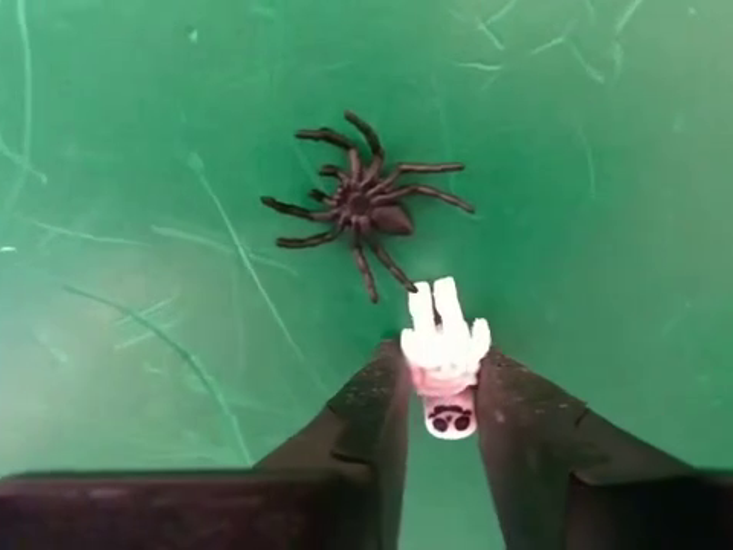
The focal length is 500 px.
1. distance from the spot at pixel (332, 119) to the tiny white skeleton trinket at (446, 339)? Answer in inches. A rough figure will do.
2 in
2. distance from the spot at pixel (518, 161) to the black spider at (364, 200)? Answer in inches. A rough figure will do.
1 in
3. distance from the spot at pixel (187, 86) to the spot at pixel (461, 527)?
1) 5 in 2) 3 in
1)
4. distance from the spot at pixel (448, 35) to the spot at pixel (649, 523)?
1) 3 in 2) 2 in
1)
